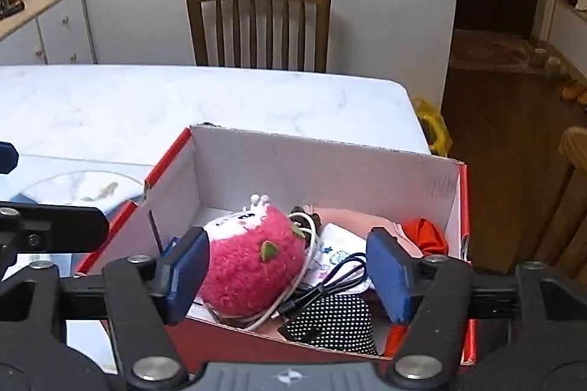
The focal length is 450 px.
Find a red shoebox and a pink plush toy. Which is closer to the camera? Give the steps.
Red shoebox: pixel (211, 169), depth: about 48.3 cm
Pink plush toy: pixel (257, 250), depth: about 32.8 cm
Compare the depths: 32.8 < 48.3
Closer: pink plush toy
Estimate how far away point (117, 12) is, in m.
1.503
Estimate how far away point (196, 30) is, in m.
1.414
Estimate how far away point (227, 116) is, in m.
0.693
